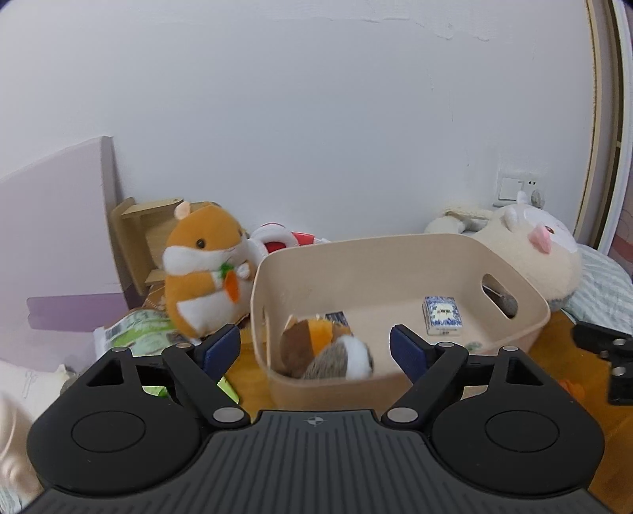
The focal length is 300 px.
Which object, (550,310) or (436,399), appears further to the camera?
(550,310)

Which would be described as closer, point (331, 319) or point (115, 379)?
point (115, 379)

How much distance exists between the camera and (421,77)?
1.417 feet

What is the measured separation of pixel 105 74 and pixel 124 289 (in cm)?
41.0

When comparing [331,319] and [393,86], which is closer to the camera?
[331,319]

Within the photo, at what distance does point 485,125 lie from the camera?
19.04 inches

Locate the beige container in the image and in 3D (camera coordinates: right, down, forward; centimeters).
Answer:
(400, 253), at (10.9, -0.8, 37.9)

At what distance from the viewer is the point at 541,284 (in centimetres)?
31.1

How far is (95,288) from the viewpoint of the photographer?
1.486 feet

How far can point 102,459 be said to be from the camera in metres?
0.037

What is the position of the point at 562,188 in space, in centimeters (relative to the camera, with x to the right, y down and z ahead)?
(65.8, -19.0, 57.0)

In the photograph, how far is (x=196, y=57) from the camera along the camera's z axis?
1.237 ft

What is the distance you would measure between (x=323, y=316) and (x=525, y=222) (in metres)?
0.336

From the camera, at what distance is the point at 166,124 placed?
426 mm

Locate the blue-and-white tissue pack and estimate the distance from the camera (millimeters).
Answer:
(442, 320), 363 millimeters

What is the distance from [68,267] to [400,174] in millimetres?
678

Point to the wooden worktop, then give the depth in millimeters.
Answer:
(559, 352), 306 millimeters

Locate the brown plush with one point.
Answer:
(325, 350)

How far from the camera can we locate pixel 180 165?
467mm

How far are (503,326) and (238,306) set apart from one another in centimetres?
33.3

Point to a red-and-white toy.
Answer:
(277, 243)

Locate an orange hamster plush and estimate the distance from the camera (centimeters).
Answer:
[204, 269], 32.1 centimeters

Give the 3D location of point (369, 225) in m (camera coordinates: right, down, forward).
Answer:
(0.102, -0.066, 0.567)
